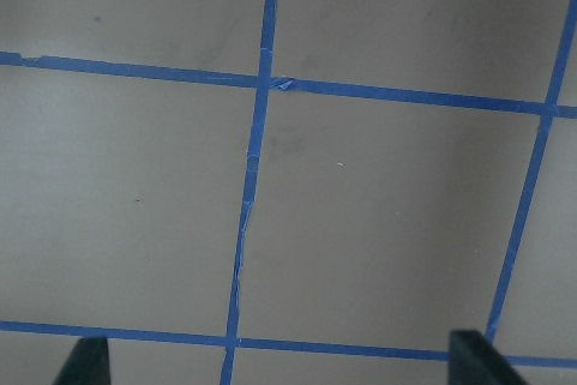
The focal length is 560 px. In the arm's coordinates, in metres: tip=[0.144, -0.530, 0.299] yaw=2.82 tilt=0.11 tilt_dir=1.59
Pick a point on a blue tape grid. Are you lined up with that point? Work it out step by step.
Blue tape grid: pixel (547, 110)
Where the gripper would land: (238, 141)
Error right in the picture ~ 0.255 m
Error up in the picture ~ 0.019 m
Picture right, in the arm's axes = (cos(yaw), sin(yaw)) = (cos(2.82), sin(2.82)) = (-0.949, 0.316)
Picture up, in the arm's axes = (-sin(yaw), cos(yaw)) = (-0.316, -0.949)
Move = error right * picture right + error up * picture up = 0.255 * (-0.949, 0.316) + 0.019 * (-0.316, -0.949) = (-0.248, 0.063) m
New position = tip + move = (0.144, -0.530) + (-0.248, 0.063) = (-0.104, -0.467) m
Length of the move = sqrt((-0.248)**2 + 0.063**2) = 0.256 m
Lined up (within 0.02 m)? 0.256 >= 0.02, so no
